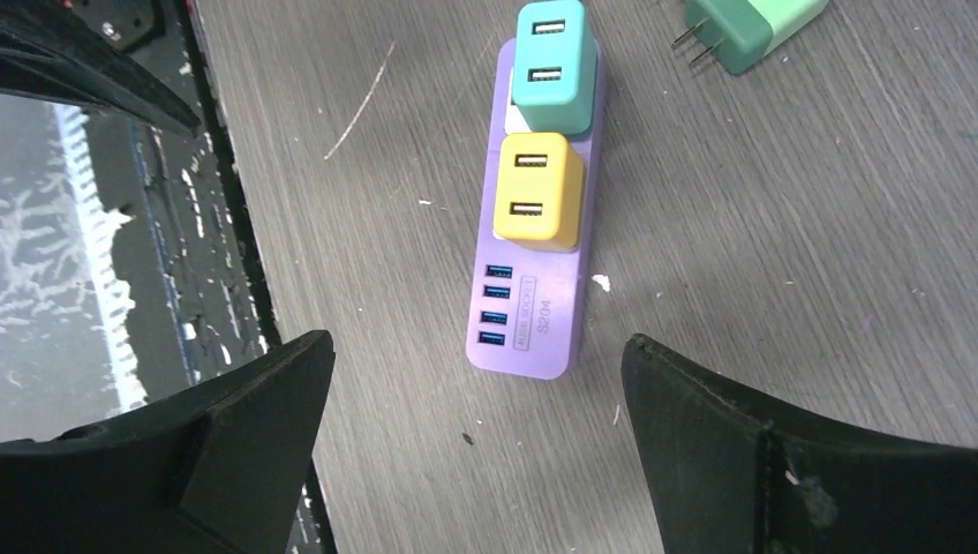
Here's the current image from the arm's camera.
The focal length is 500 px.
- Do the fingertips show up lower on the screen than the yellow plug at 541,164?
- Yes.
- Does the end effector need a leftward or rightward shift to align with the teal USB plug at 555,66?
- right
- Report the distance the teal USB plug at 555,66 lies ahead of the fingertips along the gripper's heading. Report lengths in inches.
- Estimated 3.7 in.
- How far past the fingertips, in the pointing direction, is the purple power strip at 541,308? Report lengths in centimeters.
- 5.3 cm or so.
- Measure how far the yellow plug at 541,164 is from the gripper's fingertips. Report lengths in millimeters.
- 74 mm away.
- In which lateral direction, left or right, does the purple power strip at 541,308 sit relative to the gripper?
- I'm going with right.
